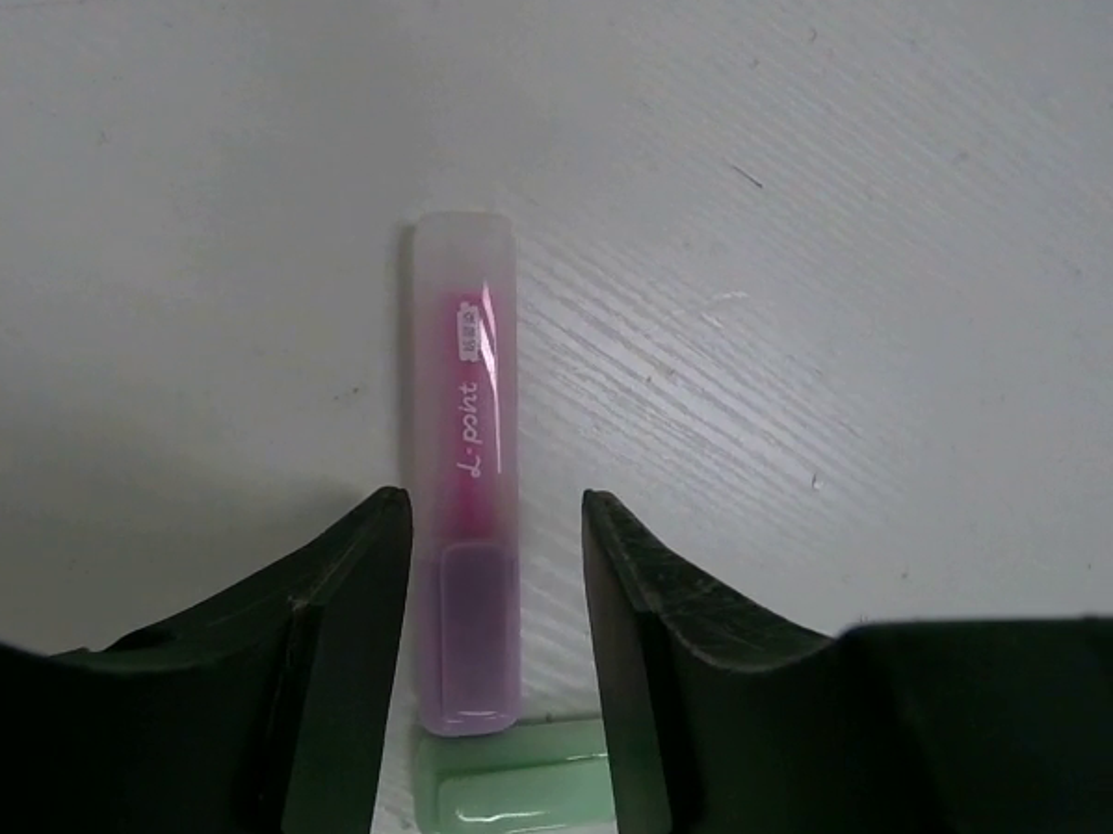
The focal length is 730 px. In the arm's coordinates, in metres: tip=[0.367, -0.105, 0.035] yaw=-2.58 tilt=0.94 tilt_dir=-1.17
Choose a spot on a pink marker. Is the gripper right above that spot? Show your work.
Pink marker: at (463, 283)
Where the gripper would land: (482, 499)
Offset right in the picture ≈ -0.004 m
Offset up in the picture ≈ 0.051 m
Picture right, in the arm's axes = (cos(yaw), sin(yaw)) = (cos(-2.58), sin(-2.58)) = (-0.846, -0.533)
Picture up, in the arm's axes = (-sin(yaw), cos(yaw)) = (0.533, -0.846)
Move = offset right × picture right + offset up × picture up = -0.004 × (-0.846, -0.533) + 0.051 × (0.533, -0.846) = (0.031, -0.041) m
Target = tip + move = (0.367, -0.105) + (0.031, -0.041) = (0.398, -0.146) m
Length of the move = √(0.031² + (-0.041)²) = 0.051 m
Lined up (within 0.02 m)? 0.051 ≥ 0.02, so no
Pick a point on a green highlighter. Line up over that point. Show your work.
Green highlighter: at (532, 777)
Where the gripper would land: (482, 499)
Offset right in the picture ≈ 0.010 m
Offset up in the picture ≈ -0.063 m
Picture right, in the arm's axes = (cos(yaw), sin(yaw)) = (cos(-2.58), sin(-2.58)) = (-0.846, -0.533)
Picture up, in the arm's axes = (-sin(yaw), cos(yaw)) = (0.533, -0.846)
Move = offset right × picture right + offset up × picture up = 0.010 × (-0.846, -0.533) + (-0.063) × (0.533, -0.846) = (-0.042, 0.048) m
Target = tip + move = (0.367, -0.105) + (-0.042, 0.048) = (0.325, -0.057) m
Length of the move = √((-0.042)² + 0.048²) = 0.064 m
Lined up already (within 0.02 m)? 0.064 ≥ 0.02, so no
